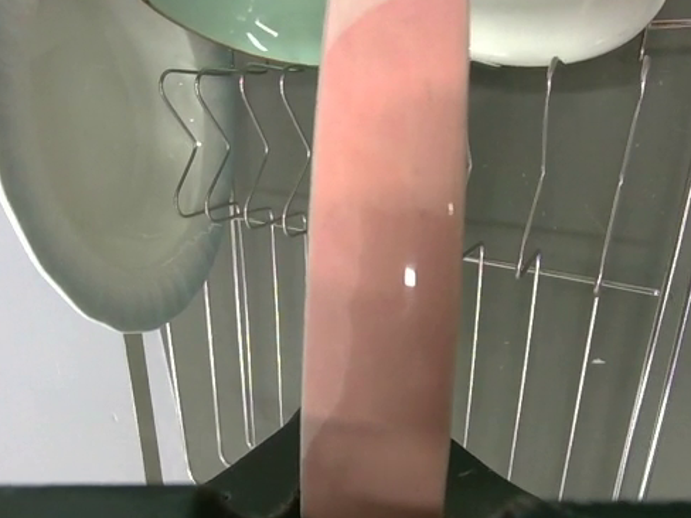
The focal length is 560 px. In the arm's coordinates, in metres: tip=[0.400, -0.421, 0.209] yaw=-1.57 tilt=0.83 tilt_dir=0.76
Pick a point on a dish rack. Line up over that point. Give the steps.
Dish rack: pixel (584, 251)
Where the gripper would land: (579, 271)
Error right in the picture ~ 0.001 m
Error up in the picture ~ 0.011 m
Picture right, in the arm's axes = (cos(yaw), sin(yaw)) = (cos(-1.57), sin(-1.57)) = (0.001, -1.000)
Picture up, in the arm's axes = (-sin(yaw), cos(yaw)) = (1.000, 0.001)
Move = error right * picture right + error up * picture up = 0.001 * (0.001, -1.000) + 0.011 * (1.000, 0.001) = (0.011, -0.001) m
Goal = tip + move = (0.400, -0.421) + (0.011, -0.001) = (0.411, -0.422) m
Distance to move = sqrt(0.011**2 + (-0.001)**2) = 0.011 m
Lined up already (within 0.02 m)? 0.011 < 0.02, so yes
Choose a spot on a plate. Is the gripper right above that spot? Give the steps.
Plate: pixel (87, 145)
Where the gripper would land: (579, 271)
Error right in the picture ~ -0.146 m
Error up in the picture ~ 0.066 m
Picture right, in the arm's axes = (cos(yaw), sin(yaw)) = (cos(-1.57), sin(-1.57)) = (0.001, -1.000)
Picture up, in the arm's axes = (-sin(yaw), cos(yaw)) = (1.000, 0.001)
Move = error right * picture right + error up * picture up = -0.146 * (0.001, -1.000) + 0.066 * (1.000, 0.001) = (0.066, 0.146) m
Goal = tip + move = (0.400, -0.421) + (0.066, 0.146) = (0.466, -0.275) m
Distance to move = sqrt(0.066**2 + 0.146**2) = 0.160 m
Lined up (within 0.02 m)? 0.160 >= 0.02, so no
